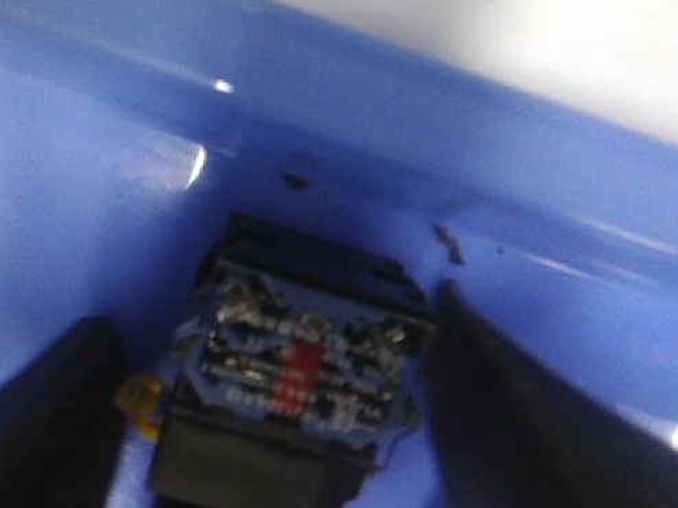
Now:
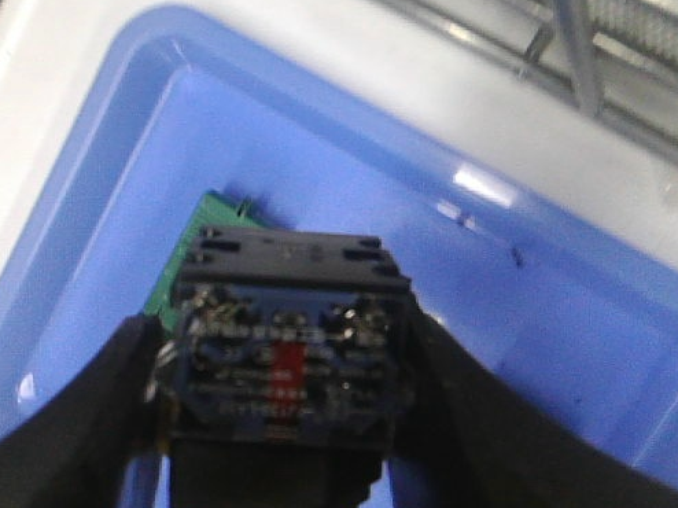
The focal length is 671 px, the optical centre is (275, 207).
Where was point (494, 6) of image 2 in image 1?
out of view
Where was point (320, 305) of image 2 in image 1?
moved
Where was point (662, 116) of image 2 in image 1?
out of view
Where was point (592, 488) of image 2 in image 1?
on the gripper
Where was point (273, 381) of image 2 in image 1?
moved
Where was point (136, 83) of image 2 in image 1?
out of view
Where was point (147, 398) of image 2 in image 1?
on the gripper
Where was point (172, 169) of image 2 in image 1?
out of view
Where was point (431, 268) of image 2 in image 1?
hidden
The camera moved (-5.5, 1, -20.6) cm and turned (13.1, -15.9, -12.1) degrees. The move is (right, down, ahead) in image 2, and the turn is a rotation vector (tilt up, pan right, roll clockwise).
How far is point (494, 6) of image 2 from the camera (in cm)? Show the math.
Match in image 1: out of view, so can't triangulate
Depth by eye ~ 31.5 cm
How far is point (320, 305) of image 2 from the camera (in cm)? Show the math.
Match in image 1: it moved, so can't triangulate
Depth by eye ~ 10.3 cm
